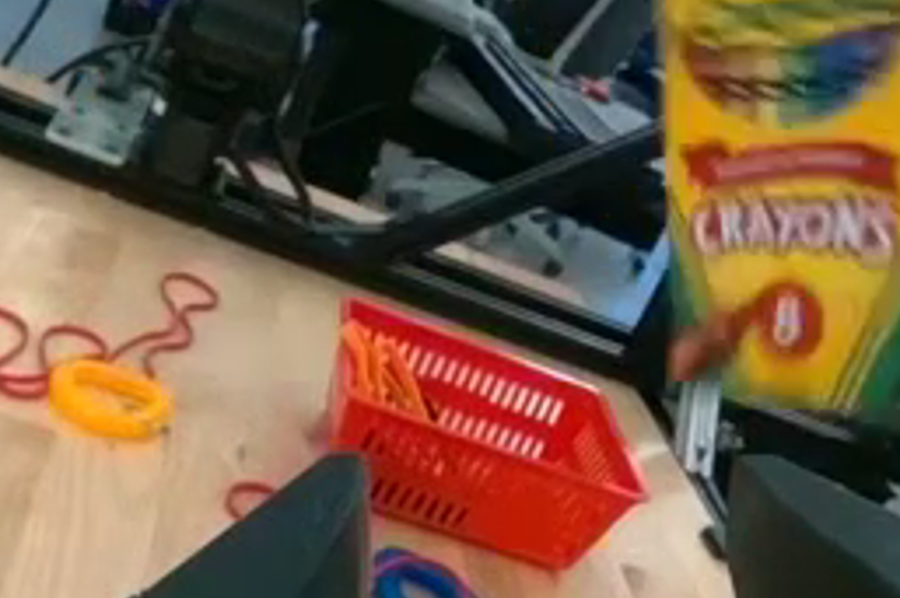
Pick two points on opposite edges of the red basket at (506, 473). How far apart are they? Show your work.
True size ≈ 15.1 cm
Edge pixels: (330, 393), (642, 497)
Apparent size = √((642 − 330)² + (497 − 393)²) = 329 px
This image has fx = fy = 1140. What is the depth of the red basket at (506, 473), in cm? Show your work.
Depth = focal length × true size ÷ apparent size = 1140 × 15.1 ÷ 329 = 52.3 cm
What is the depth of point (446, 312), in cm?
78.7
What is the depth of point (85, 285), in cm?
59.7
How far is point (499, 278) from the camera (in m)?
0.847
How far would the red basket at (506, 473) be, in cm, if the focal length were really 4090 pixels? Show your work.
Depth = focal length × true size ÷ apparent size = 4090 × 15.1 ÷ 329 = 187.7 cm
